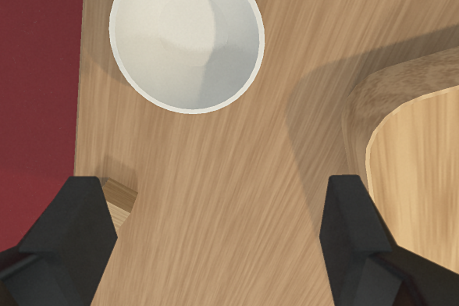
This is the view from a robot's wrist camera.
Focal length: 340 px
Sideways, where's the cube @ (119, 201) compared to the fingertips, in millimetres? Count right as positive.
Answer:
-89
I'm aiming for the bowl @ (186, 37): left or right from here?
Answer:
left
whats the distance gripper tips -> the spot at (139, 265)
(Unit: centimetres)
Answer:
25.8
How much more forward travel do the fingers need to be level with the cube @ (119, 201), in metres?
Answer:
0.120
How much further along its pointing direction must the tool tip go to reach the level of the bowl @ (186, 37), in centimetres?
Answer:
14.6
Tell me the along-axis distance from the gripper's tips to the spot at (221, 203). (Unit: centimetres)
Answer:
14.2
